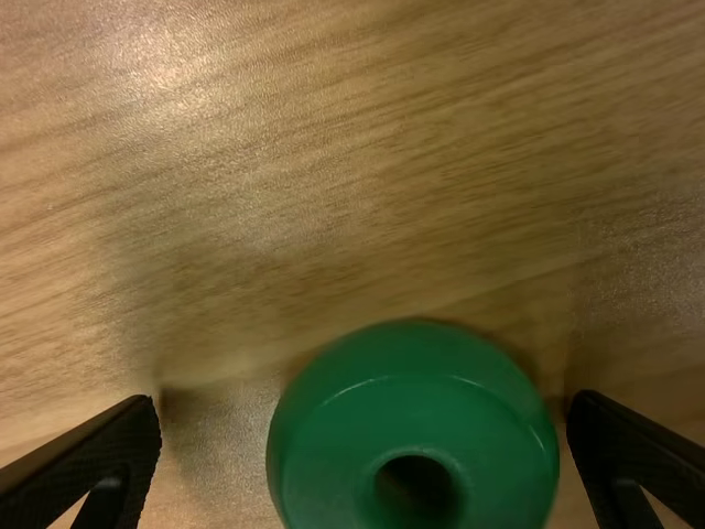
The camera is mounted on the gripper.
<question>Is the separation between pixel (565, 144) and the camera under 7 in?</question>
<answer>Yes</answer>
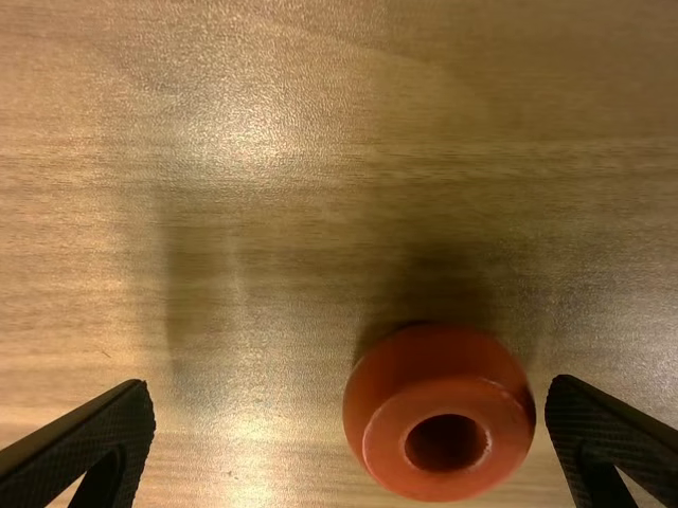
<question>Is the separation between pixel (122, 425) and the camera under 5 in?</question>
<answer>Yes</answer>
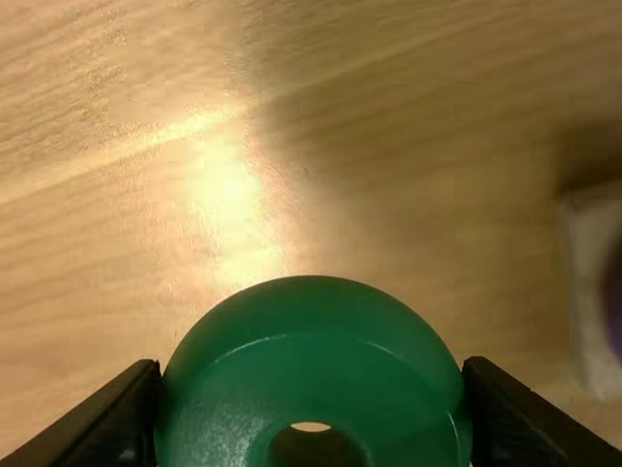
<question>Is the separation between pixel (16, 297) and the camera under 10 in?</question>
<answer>Yes</answer>
